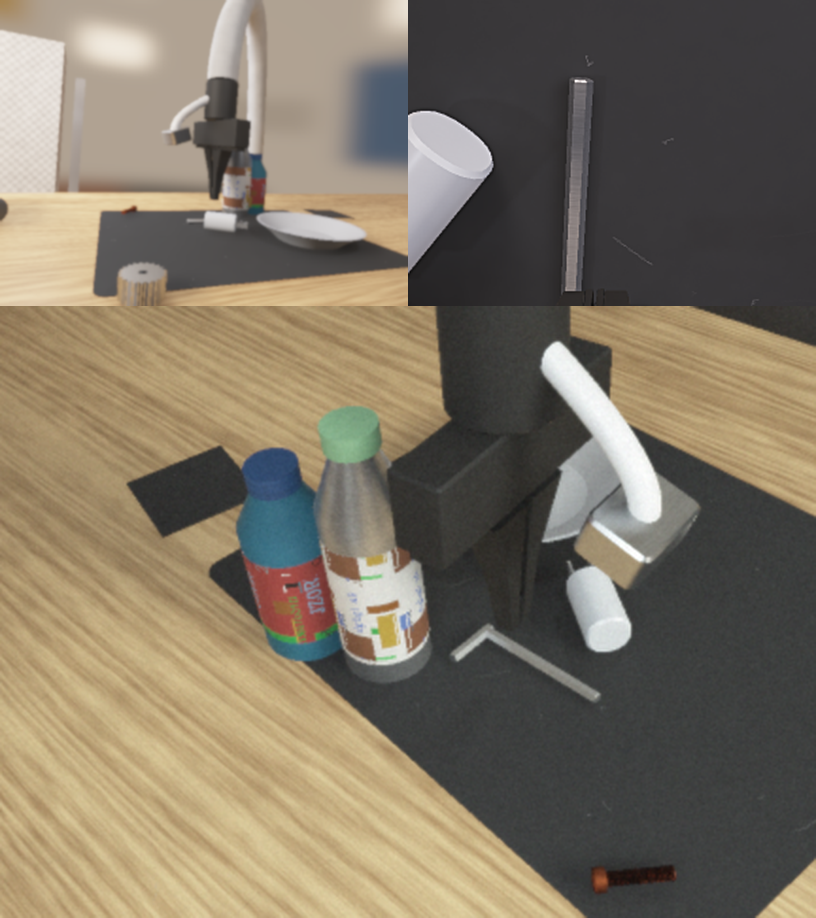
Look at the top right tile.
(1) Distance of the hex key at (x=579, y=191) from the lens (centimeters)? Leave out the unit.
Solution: 13.4
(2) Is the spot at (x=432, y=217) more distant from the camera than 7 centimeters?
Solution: Yes
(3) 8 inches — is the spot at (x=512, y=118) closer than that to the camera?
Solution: Yes
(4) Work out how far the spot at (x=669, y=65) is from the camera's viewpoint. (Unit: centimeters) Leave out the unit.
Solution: 12.7
